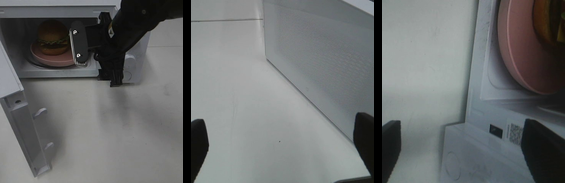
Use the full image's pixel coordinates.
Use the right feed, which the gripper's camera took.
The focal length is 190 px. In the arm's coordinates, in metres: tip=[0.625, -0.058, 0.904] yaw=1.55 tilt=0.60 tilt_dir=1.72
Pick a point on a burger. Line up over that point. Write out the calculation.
Burger: pixel (553, 19)
Where the gripper would land: (391, 81)
Error right in the picture ≈ 0.202 m
Error up in the picture ≈ 0.079 m
Picture right, in the arm's axes = (cos(yaw), sin(yaw)) = (cos(1.55), sin(1.55)) = (0.021, 1.000)
Picture up, in the arm's axes = (-sin(yaw), cos(yaw)) = (-1.000, 0.021)
Move = error right × picture right + error up × picture up = 0.202 × (0.021, 1.000) + 0.079 × (-1.000, 0.021) = (-0.075, 0.204) m
Target = tip + move = (0.625, -0.058) + (-0.075, 0.204) = (0.550, 0.146) m
Length of the move = √((-0.075)² + 0.204²) = 0.217 m
Lined up before the move (within 0.02 m)? 0.217 ≥ 0.02, so no
